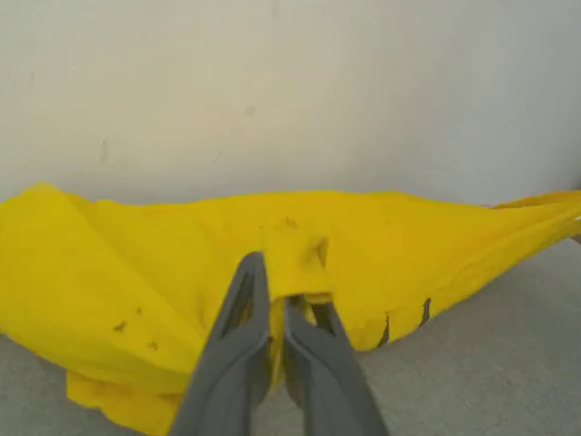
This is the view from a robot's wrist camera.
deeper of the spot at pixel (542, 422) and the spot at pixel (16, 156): the spot at pixel (16, 156)
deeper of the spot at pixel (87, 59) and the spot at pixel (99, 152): the spot at pixel (99, 152)
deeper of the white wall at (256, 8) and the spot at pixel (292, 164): the spot at pixel (292, 164)
